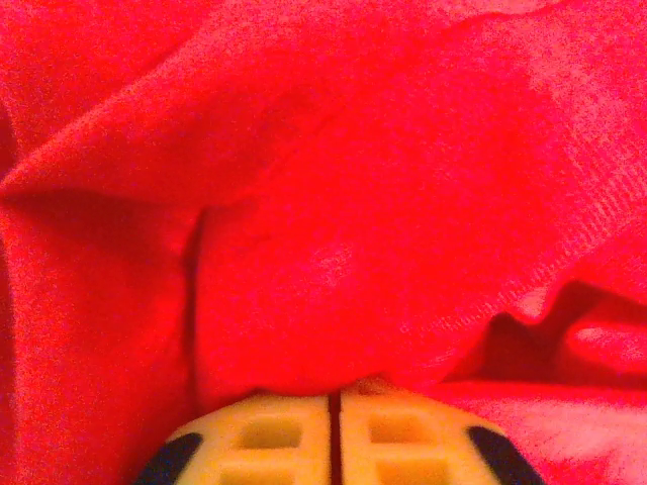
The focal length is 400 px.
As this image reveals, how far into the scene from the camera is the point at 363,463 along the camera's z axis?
5.6 centimetres

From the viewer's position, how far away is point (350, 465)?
2.19 inches

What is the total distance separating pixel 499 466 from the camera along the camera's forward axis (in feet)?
0.178

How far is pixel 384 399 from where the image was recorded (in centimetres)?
7.4

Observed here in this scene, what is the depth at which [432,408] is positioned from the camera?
7.0cm
